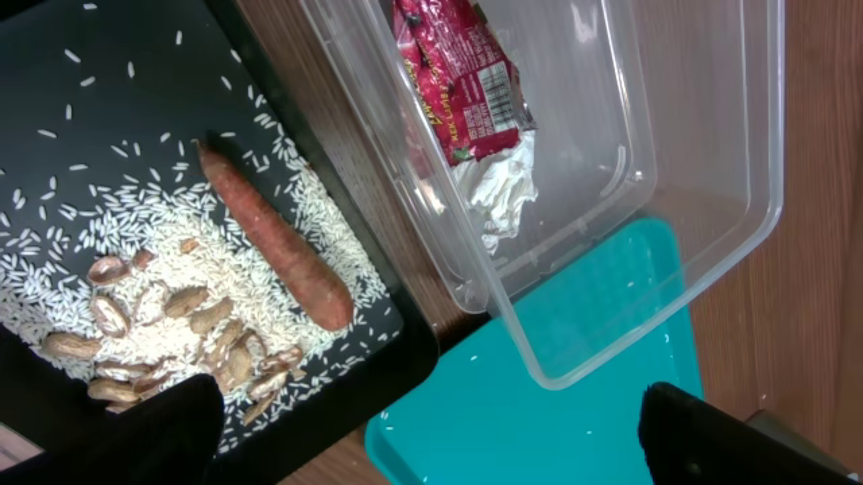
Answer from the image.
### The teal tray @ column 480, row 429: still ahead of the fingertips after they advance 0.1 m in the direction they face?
yes

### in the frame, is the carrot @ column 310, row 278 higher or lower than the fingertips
higher

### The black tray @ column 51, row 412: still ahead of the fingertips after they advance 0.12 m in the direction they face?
no

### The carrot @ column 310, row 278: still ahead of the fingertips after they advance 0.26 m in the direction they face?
no

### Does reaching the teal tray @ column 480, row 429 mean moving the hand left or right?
right

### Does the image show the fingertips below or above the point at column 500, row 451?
above

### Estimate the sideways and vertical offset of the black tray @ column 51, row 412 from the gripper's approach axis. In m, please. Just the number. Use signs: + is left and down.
(+0.199, +0.107)

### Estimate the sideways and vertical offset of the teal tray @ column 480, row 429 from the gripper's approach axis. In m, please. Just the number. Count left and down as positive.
(-0.041, +0.236)

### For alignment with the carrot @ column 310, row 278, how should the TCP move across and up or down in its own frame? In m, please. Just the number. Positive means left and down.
(+0.068, +0.052)

